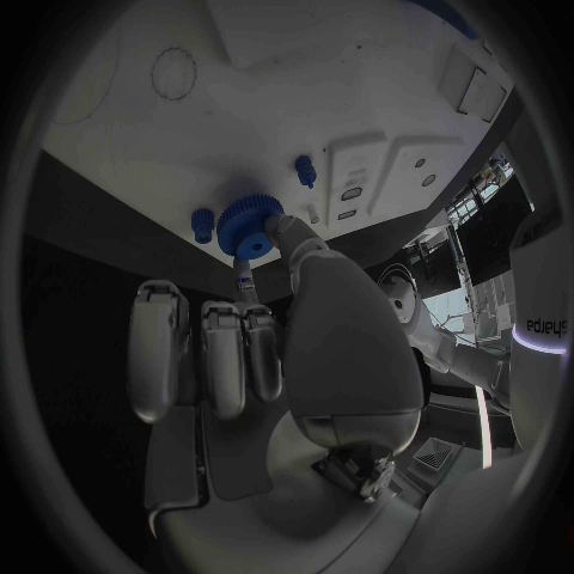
Query: checking depth order, the spot at pixel column 288, row 170 or the spot at pixel column 294, row 199 nearer the camera?
Result: Between the spot at pixel column 288, row 170 and the spot at pixel column 294, row 199, the one that comes first in depth is the spot at pixel column 288, row 170.
Query: What is the depth value of the spot at pixel column 207, row 145? A rough figure will do.
Result: The spot at pixel column 207, row 145 sits 0.08 m from the camera.
Query: Is it more than 0.3 m from the camera to the spot at pixel column 356, row 182?
Result: No
Query: What is the depth value of the spot at pixel column 341, row 130? A rough figure will do.
Result: The image puts the spot at pixel column 341, row 130 at a depth of 0.09 m.
